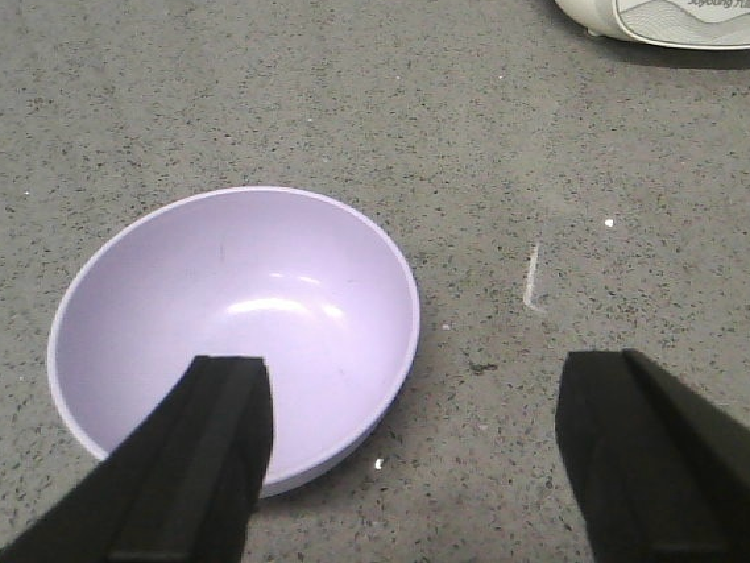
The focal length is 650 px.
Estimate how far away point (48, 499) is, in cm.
25.6
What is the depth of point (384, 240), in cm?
27.8
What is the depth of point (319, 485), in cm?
26.5
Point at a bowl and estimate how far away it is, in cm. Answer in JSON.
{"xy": [282, 276], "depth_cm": 30.7}
